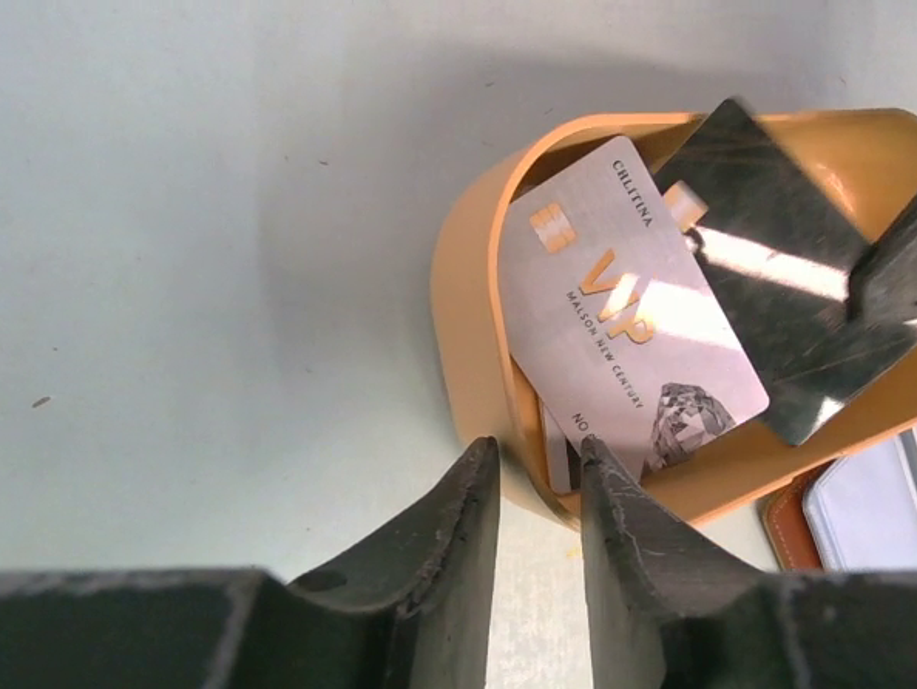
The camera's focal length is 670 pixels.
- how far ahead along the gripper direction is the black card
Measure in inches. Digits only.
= 2.0
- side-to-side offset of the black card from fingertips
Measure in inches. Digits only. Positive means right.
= 2.5
